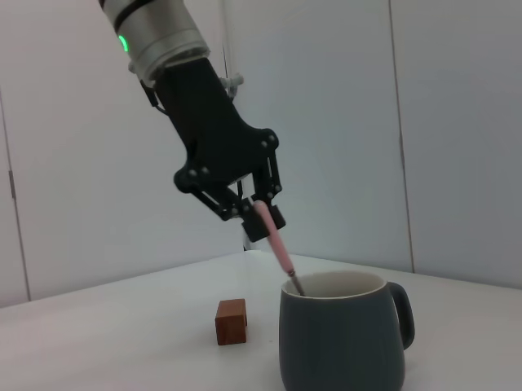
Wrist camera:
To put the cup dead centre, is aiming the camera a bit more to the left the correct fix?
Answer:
no
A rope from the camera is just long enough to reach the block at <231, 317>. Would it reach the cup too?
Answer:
yes
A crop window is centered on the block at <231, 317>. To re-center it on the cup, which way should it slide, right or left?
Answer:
right
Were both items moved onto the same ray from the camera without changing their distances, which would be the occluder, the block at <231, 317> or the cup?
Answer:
the cup
